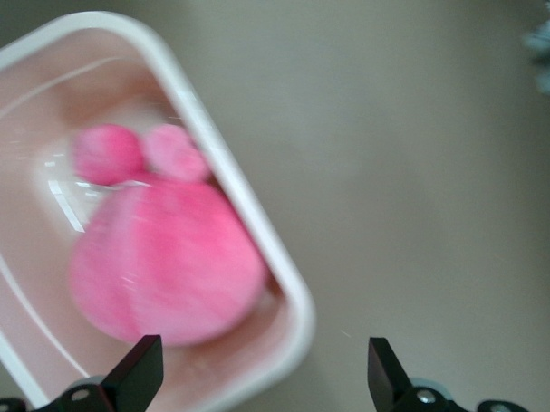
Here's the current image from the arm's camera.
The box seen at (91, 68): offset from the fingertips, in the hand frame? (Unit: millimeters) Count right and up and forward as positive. [-183, 185, 200]
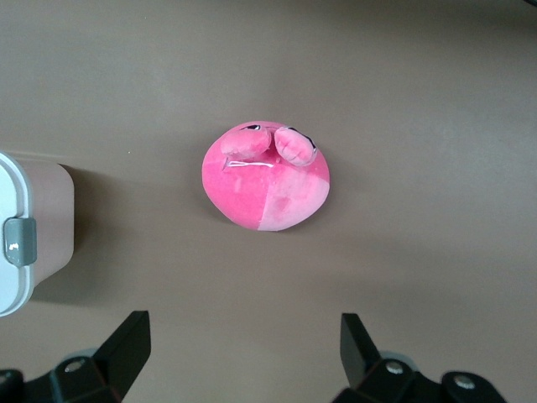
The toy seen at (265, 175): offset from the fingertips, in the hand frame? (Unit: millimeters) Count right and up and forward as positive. [7, 64, 260]
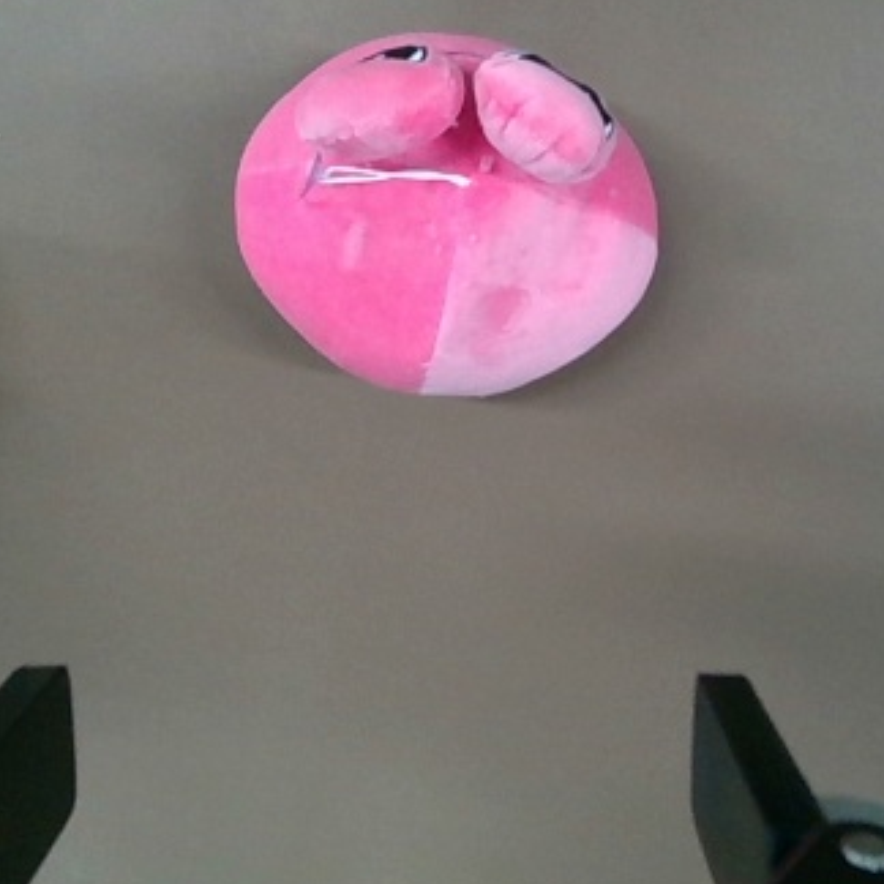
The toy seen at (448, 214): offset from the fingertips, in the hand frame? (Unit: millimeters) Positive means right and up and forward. [7, 70, 252]
